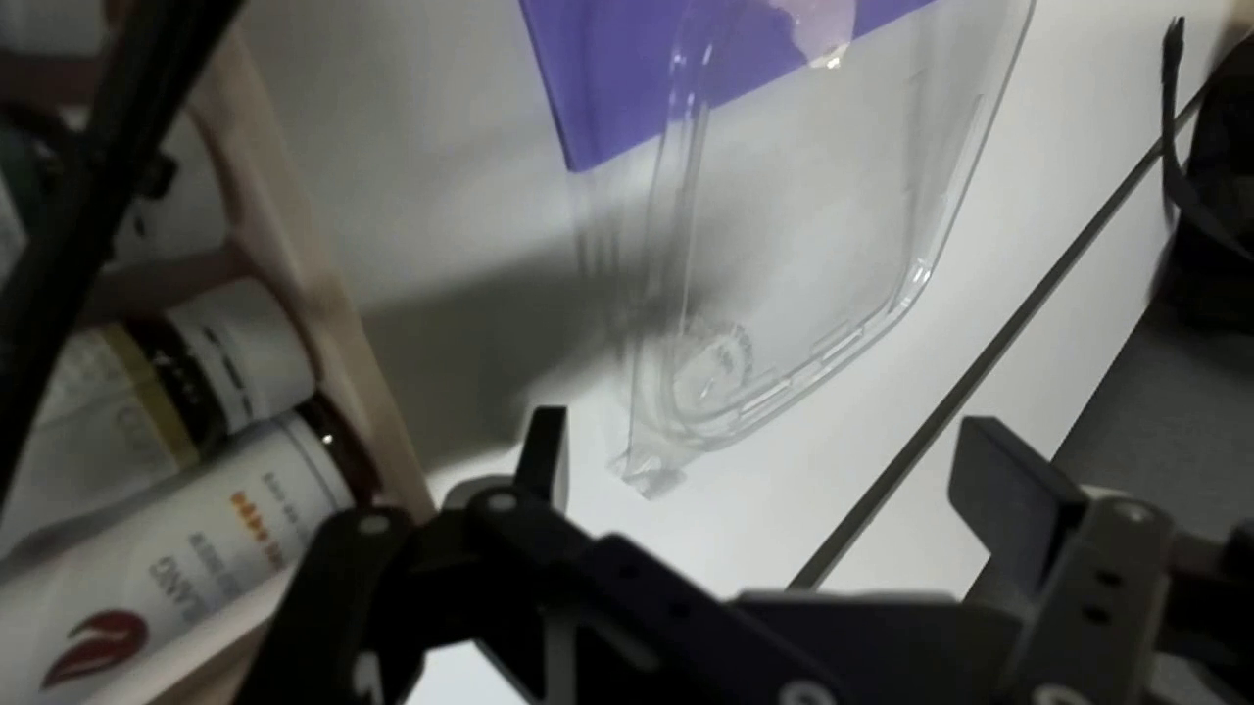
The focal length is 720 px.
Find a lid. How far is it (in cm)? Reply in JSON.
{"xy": [232, 324], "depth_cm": 10.4}
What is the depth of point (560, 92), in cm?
15.9
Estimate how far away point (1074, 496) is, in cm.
12.6
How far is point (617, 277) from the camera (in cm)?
18.4
